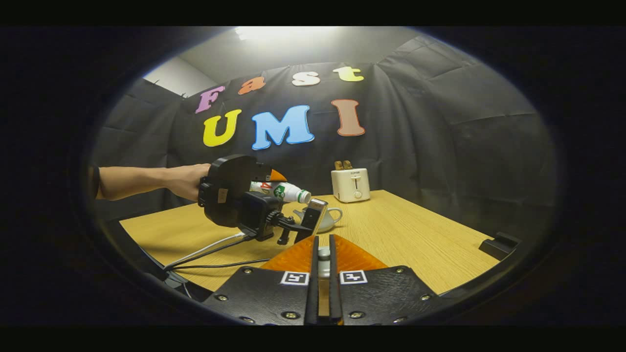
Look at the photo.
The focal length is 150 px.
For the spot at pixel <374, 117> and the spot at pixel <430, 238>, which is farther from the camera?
spot at pixel <374, 117>
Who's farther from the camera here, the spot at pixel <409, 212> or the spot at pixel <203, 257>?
spot at pixel <409, 212>
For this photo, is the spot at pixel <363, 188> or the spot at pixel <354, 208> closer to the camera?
spot at pixel <354, 208>
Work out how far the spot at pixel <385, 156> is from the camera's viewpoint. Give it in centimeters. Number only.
73
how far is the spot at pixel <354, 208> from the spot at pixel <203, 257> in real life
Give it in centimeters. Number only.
47
